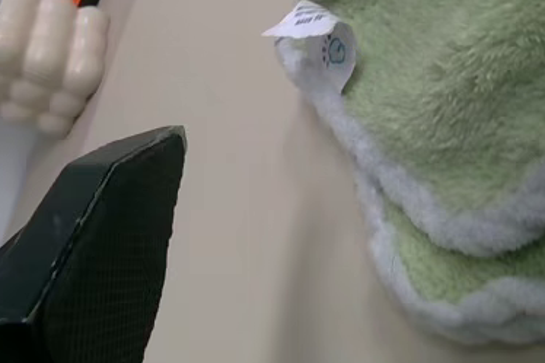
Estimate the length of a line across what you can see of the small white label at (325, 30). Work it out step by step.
Real size: about 1.1 cm
Edges: (308, 55), (336, 16)
Apparent size = sqrt((336 - 308)^2 + (55 - 16)^2) = 48 px
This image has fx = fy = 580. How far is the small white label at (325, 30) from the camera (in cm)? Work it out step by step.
Depth = focal length * real size / apparent size = 580 * 1.1 / 48 = 13.3 cm
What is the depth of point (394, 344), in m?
0.113
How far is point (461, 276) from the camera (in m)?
0.096
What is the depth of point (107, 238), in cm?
6.8
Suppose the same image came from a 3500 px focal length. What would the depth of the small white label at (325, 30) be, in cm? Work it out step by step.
Depth = focal length * real size / apparent size = 3500 * 1.1 / 48 = 80.2 cm
